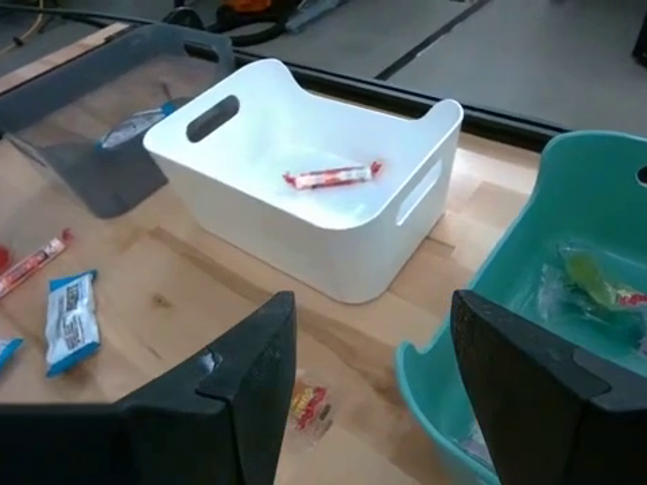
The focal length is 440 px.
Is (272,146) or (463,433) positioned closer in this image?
(463,433)

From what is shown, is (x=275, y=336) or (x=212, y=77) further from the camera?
(x=212, y=77)

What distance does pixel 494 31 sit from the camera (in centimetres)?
234.8

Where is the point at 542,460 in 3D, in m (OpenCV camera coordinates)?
(0.035, 0.035, 0.068)

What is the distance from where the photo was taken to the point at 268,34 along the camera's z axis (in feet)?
8.852

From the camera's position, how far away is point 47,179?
444 mm

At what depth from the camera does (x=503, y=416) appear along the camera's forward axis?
0.081 m

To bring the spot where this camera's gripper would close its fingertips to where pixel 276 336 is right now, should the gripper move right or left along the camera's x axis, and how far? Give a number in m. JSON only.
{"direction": "left", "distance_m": 0.024}

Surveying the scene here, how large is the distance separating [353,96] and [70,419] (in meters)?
0.453

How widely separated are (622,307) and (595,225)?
0.065 meters

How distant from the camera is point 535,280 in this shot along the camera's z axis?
265 millimetres

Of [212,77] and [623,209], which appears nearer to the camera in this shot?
[623,209]

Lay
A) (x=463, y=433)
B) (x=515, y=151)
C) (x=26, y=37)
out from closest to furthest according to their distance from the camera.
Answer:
(x=463, y=433)
(x=515, y=151)
(x=26, y=37)

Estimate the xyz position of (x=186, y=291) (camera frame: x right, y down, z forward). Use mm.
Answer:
(-97, 35, 318)

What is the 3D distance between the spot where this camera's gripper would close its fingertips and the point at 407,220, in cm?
16.4

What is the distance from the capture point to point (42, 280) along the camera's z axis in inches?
13.80

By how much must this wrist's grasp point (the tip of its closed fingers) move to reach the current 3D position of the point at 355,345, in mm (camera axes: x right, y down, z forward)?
(4, 45, 158)

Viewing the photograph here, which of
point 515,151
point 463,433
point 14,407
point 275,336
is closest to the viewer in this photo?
point 14,407

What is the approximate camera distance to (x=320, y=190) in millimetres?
362

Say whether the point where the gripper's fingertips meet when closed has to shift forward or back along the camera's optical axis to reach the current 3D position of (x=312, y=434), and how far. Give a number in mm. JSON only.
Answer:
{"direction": "forward", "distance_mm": 127}

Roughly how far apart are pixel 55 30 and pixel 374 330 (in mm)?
3919

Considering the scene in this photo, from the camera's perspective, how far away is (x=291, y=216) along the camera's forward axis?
9.34 inches

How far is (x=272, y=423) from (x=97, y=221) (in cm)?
36.5

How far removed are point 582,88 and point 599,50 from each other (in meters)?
0.373

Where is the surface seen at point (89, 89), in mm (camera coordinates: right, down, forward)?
(-251, -165, 480)

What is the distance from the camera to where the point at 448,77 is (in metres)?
2.102

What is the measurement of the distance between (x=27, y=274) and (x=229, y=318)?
0.182 metres
